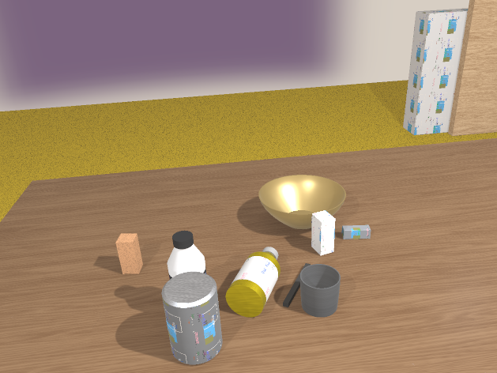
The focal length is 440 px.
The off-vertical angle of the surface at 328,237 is 0 deg.
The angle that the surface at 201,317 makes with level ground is 90 deg.
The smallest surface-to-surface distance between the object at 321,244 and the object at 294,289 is 0.042 metres.
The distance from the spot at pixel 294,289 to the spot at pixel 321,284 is 0.047 metres.
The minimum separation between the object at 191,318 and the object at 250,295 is 0.042 metres.
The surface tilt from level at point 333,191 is 59 deg.
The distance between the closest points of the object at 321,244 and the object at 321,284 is 0.104 metres.
